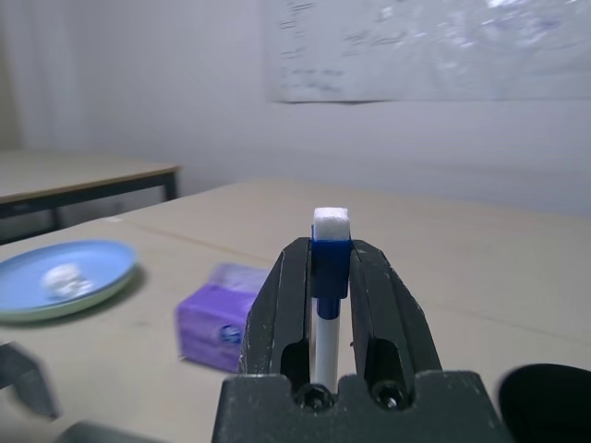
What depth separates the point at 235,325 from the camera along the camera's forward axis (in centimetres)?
32.9

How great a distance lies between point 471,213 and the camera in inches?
34.98

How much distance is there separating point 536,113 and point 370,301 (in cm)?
120.5

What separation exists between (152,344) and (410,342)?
0.372 meters

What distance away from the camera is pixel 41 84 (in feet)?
7.602

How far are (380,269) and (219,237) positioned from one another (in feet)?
2.083

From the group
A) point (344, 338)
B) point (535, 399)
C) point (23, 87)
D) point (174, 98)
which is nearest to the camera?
point (535, 399)

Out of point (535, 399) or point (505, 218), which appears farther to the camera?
point (505, 218)

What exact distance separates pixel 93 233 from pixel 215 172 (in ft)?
3.625

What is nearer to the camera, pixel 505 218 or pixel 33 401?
pixel 33 401

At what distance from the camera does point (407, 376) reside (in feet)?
0.232

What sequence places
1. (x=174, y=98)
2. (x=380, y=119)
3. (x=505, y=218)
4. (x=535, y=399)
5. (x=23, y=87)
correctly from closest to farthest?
(x=535, y=399)
(x=505, y=218)
(x=380, y=119)
(x=174, y=98)
(x=23, y=87)

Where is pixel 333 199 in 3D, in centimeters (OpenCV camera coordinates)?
(11.7, -5.8, 102.0)

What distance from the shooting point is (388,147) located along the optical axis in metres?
1.288

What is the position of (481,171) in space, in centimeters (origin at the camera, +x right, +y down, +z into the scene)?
(60.0, -15.6, 114.5)

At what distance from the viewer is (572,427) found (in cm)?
18.5

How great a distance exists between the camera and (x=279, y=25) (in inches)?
54.41

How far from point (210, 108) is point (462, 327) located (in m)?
1.549

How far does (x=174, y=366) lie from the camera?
357 millimetres

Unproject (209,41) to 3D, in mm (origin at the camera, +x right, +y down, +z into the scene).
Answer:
(-365, -793, 1597)

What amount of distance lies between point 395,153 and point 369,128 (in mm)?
130

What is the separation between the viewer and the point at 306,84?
1388 mm
